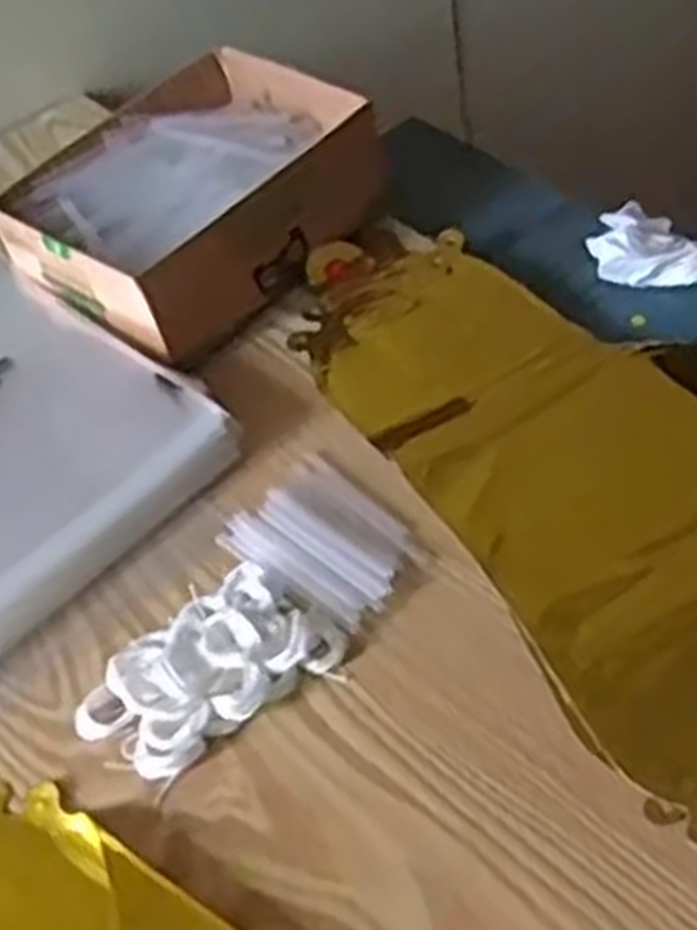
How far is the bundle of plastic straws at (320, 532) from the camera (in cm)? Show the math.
Edges: (266, 494), (392, 593)
Real span ≈ 7.5 cm
Apparent span = √((392 − 266)² + (593 − 494)²) = 160 px
Focal length ≈ 1210 px
Depth = focal length × real span ÷ apparent span = 1210 × 7.5 ÷ 160 = 56.7 cm
